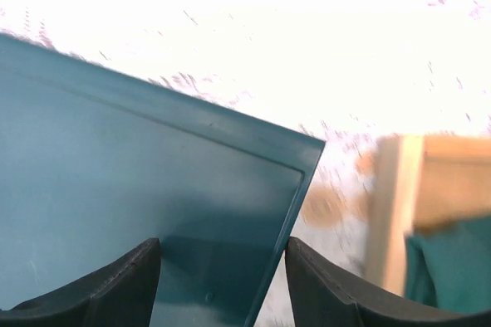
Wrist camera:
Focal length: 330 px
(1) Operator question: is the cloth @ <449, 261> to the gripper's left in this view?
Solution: no
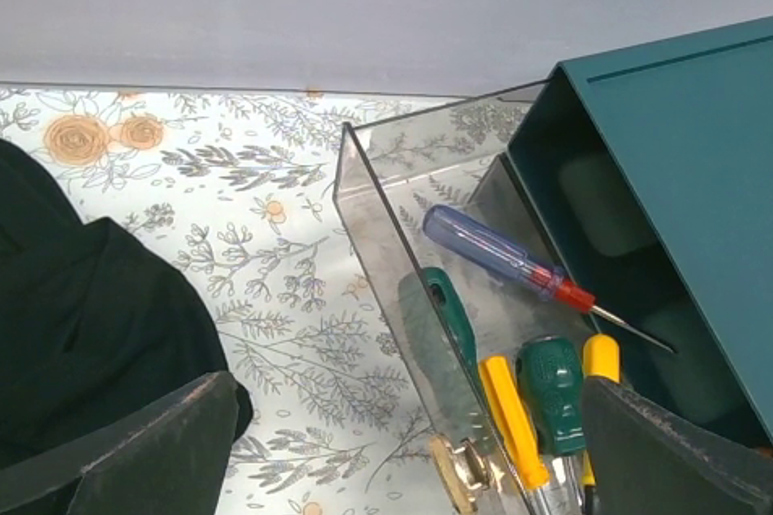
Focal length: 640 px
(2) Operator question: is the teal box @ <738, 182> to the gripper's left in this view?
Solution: no
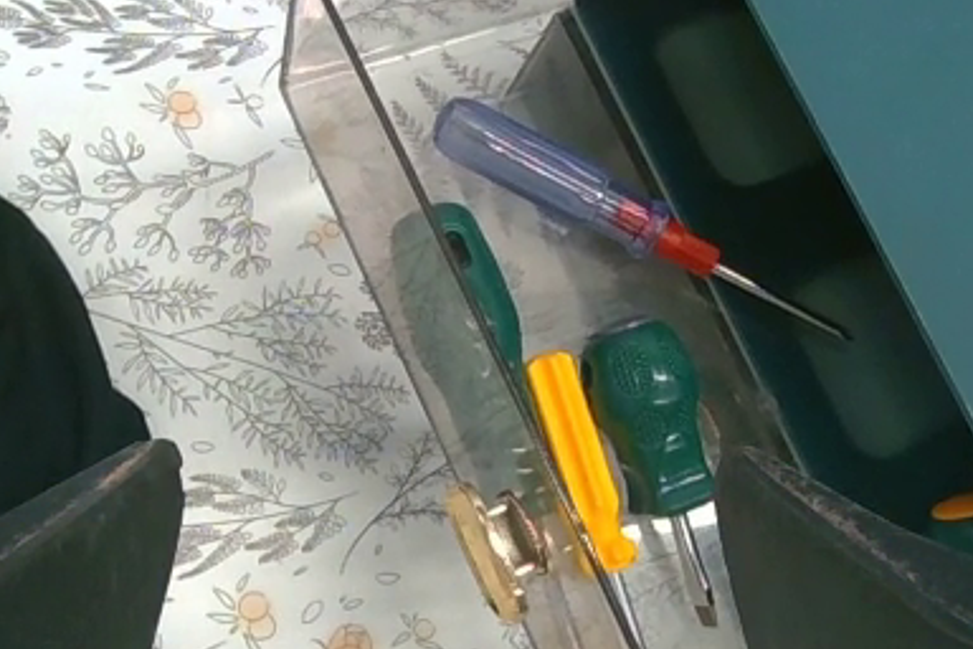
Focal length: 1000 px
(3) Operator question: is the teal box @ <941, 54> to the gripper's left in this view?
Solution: no
